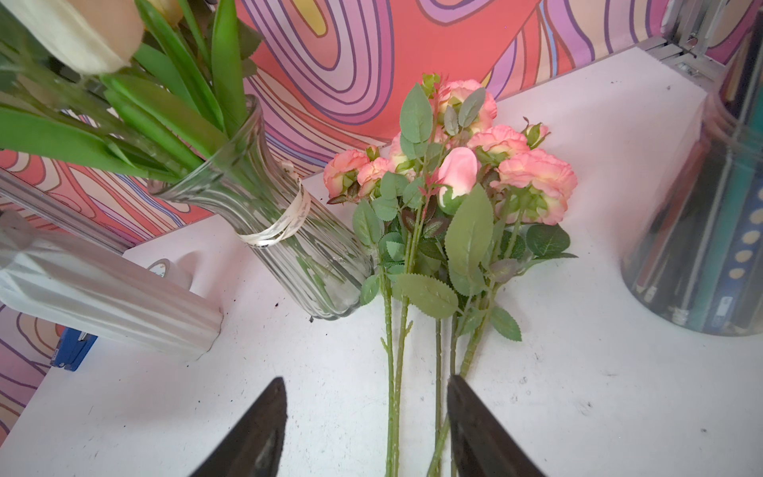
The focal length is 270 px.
Operator: Along the line the hand is pointing, how far ahead of the fingertips does the white vase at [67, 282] lie? A rough figure will do.
Robot: 15 centimetres in the pointing direction.
Operator: Along the line the hand is pointing, how far ahead of the fingertips does the tulip at [88, 32] lie? A rough figure will do.
Robot: 7 centimetres in the pointing direction.
Operator: Along the line the hand is pointing, how far ahead of the fingertips does the green leaf at [417, 108] lie? A rough figure will do.
Robot: 24 centimetres in the pointing direction.
